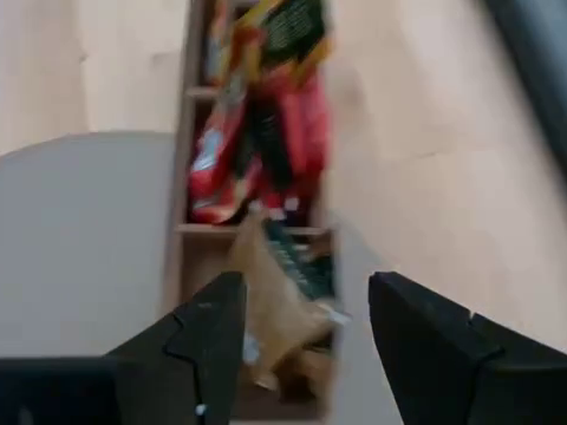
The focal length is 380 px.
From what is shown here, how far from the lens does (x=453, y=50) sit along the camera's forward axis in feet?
0.929

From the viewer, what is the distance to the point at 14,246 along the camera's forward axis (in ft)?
0.728

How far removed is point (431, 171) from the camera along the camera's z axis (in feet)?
0.833

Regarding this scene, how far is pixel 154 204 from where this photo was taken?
235 millimetres

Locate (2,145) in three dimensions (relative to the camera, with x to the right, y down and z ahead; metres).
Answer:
(-0.182, -0.043, 0.240)

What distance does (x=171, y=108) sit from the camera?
0.836 feet

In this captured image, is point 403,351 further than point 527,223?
No

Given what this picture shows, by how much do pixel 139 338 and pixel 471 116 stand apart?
27.1 cm

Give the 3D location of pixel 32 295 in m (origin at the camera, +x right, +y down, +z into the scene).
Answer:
(-0.146, 0.048, 0.214)

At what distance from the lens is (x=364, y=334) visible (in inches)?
8.72

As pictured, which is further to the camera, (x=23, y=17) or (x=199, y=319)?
(x=23, y=17)

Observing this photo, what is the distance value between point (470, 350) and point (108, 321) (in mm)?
204

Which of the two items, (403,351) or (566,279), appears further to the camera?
(566,279)

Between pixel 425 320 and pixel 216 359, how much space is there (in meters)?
0.040

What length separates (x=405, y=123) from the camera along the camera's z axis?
26.3 centimetres

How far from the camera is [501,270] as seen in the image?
23.8cm

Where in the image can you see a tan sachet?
[286,302]

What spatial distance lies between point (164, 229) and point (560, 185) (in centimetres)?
25.8
